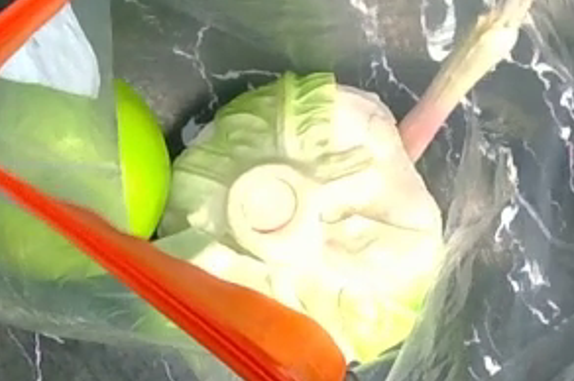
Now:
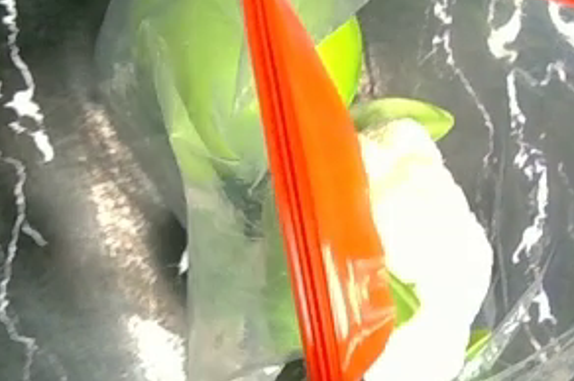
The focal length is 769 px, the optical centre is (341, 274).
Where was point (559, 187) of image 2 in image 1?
[531, 156]
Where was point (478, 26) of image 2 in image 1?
[414, 35]
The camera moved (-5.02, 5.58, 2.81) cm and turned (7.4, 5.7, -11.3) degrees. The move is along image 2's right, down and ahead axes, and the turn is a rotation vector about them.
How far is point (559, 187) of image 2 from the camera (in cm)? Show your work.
Match in image 1: (531, 156)
Lens distortion: small
Without the rotation = (531, 156) rotated by (-7.4, -5.7, 11.3) degrees = (460, 288)
Shift in y = 288 − 187 = 101 px
Pixels from centre = 288 − 274 = 14 px
Depth = (focal length × move down − pixels from centre × move ahead) / shift = (769 × 5.58 − 14 × 2.81) / 101 = (4291.02 − 39.34) / 101 = 4251.68 / 101 = 42.1 cm
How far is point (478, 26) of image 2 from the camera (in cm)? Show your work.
Match in image 1: (414, 35)
Lens distortion: small
Without the rotation = (414, 35) rotated by (-7.4, -5.7, 11.3) degrees = (371, 152)
Shift in y = 152 − 26 = 126 px
Pixels from centre = 152 − 274 = -122 px
Depth = (focal length × move down − pixels from centre × move ahead) / shift = (769 × 5.58 − (-122) × 2.81) / 126 = (4291.02 − (-342.82)) / 126 = 4633.84 / 126 = 36.8 cm
